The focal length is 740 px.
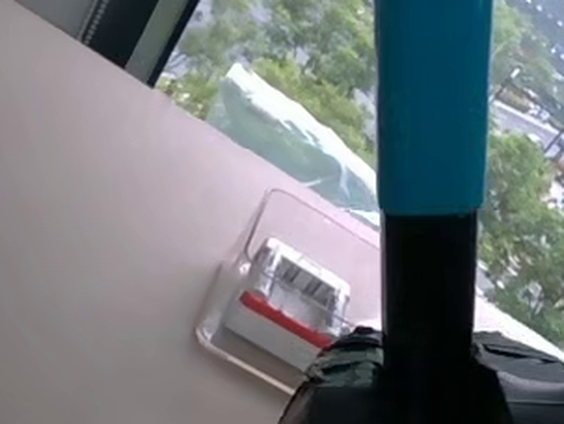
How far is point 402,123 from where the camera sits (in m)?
0.076

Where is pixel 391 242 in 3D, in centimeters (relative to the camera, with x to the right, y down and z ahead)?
(1.2, 0.3, 8.1)

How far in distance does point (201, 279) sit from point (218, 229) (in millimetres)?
72

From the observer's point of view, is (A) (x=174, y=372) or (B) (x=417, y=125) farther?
(A) (x=174, y=372)

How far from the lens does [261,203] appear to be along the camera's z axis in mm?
580

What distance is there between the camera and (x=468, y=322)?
0.269 ft

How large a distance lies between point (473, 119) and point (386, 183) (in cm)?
1.1

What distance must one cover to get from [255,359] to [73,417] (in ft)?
0.390

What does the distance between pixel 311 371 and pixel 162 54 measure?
88.5 cm

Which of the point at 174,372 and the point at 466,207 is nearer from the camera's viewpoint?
the point at 466,207

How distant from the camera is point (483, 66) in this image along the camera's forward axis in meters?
0.075

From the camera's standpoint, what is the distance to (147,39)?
888 millimetres

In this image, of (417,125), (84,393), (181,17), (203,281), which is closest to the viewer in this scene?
(417,125)

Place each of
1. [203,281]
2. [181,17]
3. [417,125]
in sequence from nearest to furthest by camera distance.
[417,125], [203,281], [181,17]

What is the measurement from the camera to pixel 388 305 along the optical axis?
83 mm

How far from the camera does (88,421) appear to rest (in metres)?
0.308

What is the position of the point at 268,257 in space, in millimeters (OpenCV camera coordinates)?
(-7, 27, 429)

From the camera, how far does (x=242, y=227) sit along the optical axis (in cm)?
53.0

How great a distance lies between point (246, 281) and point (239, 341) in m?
0.033

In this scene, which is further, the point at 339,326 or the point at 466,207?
the point at 339,326

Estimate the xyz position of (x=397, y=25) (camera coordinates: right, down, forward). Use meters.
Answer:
(0.011, -0.018, 0.074)

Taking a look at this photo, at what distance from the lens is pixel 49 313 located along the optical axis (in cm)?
35.2

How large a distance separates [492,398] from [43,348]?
0.289 m
